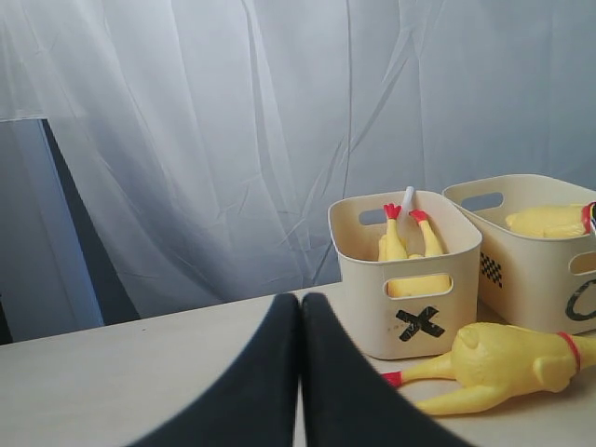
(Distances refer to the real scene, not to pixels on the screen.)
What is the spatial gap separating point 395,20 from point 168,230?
0.583 m

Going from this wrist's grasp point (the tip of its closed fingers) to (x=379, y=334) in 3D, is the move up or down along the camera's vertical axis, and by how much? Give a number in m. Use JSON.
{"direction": "down", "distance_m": 0.130}

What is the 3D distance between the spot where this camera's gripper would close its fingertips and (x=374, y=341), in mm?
480

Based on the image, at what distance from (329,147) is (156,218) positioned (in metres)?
0.371

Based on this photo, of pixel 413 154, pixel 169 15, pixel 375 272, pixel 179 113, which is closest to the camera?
pixel 375 272

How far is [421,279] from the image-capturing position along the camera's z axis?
0.558 metres

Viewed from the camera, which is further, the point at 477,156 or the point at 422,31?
the point at 477,156

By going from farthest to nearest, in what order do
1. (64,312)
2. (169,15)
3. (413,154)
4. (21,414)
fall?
(64,312) → (413,154) → (169,15) → (21,414)

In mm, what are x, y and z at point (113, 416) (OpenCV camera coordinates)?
(-216, 252, 545)

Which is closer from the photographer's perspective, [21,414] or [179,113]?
[21,414]

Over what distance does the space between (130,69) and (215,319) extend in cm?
45.1

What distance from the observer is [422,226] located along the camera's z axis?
2.361 feet

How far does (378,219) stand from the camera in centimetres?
77.2

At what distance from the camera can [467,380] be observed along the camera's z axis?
19.06 inches

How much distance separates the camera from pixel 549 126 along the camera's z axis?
89.7 centimetres

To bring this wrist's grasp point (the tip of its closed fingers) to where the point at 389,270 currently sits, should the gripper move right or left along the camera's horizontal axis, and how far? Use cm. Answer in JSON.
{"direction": "right", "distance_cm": 10.4}

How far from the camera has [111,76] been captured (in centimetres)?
80.7

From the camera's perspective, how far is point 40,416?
1.840 ft

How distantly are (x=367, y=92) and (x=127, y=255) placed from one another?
0.593m

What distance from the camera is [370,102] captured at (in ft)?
2.745

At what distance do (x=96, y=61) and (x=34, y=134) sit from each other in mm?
196

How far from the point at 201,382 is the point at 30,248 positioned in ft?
1.858

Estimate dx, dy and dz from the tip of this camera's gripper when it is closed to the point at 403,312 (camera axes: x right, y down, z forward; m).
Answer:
(0.125, 0.098, 0.425)

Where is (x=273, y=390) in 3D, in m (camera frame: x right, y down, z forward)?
(-0.004, 0.030, 0.073)

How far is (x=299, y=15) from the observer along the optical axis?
30.48 inches

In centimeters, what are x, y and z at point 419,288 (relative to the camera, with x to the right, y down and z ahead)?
(14.9, 10.4, 55.8)

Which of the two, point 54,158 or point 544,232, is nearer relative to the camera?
point 544,232
